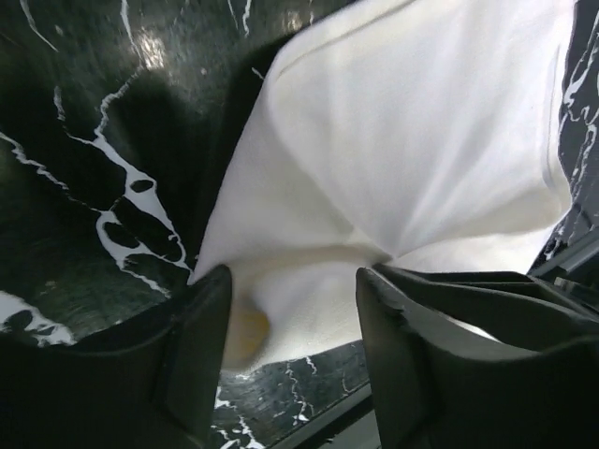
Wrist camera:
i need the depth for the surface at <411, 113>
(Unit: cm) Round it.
approximately 17 cm
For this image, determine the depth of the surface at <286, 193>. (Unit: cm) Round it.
approximately 16 cm
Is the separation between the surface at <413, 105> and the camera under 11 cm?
no
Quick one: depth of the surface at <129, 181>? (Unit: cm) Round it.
approximately 12 cm
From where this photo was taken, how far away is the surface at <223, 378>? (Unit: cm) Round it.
approximately 19 cm
